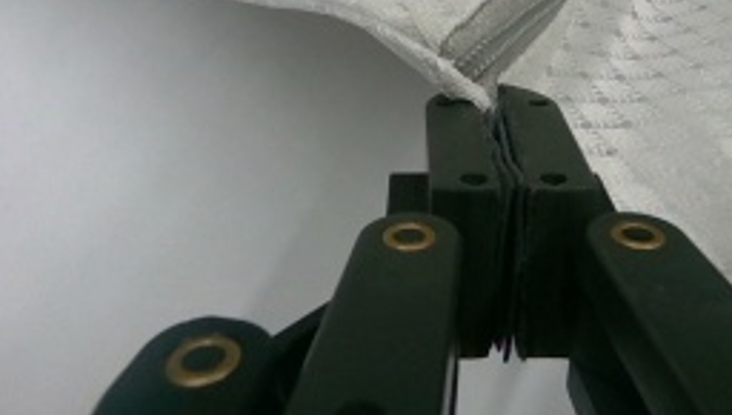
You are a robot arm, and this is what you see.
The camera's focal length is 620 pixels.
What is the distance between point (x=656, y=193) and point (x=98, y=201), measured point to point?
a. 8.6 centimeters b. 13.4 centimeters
b.

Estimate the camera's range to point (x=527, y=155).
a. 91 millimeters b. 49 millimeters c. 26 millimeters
a.

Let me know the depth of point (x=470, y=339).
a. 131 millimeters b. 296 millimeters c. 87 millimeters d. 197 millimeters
c.

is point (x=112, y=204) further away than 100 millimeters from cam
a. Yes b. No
a.

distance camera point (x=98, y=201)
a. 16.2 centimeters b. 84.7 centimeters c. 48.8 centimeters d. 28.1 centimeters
a.

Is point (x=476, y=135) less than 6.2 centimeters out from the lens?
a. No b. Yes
a.

